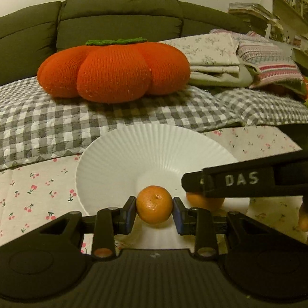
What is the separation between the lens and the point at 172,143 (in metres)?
0.274

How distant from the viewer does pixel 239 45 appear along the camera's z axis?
0.513 meters

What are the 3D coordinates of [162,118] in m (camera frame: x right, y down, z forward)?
(0.015, -0.066, 0.323)

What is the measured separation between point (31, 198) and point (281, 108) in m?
0.681

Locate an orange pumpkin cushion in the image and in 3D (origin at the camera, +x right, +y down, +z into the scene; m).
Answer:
(114,71), at (-0.062, -0.132, 0.255)

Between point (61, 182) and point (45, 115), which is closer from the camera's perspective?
point (61, 182)

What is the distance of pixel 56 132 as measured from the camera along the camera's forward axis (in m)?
0.260

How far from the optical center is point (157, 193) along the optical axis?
14.2 cm

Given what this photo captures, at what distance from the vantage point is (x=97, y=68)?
24.9cm

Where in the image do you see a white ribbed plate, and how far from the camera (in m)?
(133, 154), 0.253 m

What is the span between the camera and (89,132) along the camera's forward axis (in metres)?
0.276

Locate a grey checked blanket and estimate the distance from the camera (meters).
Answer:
(50, 123), 0.263 meters

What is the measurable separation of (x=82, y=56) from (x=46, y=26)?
57.9cm

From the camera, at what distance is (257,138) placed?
0.342 metres

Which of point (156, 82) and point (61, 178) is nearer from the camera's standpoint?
point (61, 178)

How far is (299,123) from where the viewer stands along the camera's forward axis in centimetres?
48.5

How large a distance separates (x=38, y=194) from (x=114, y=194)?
118 mm

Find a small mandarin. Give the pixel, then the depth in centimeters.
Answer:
(154,204), 13.5 centimeters

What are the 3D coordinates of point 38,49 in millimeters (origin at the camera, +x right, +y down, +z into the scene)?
(-493, -451, 536)

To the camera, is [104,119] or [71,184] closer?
[71,184]

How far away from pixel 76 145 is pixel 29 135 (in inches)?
3.61
